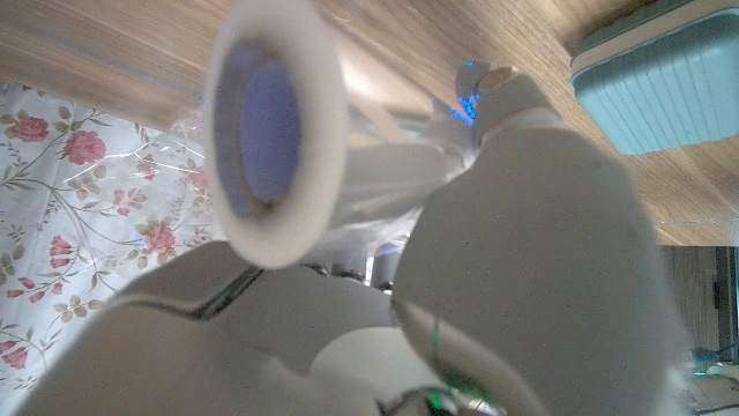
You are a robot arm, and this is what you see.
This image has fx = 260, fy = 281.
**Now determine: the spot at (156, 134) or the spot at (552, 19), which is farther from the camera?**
the spot at (156, 134)

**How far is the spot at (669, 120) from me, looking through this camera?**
18.7 cm

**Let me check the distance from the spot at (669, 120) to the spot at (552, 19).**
10.9 cm

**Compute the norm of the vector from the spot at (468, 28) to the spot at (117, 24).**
35.7 cm

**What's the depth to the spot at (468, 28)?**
20.4 cm

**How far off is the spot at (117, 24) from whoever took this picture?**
27.2 cm

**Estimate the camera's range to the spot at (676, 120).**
18.5 cm

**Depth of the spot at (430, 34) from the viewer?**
21.5 cm

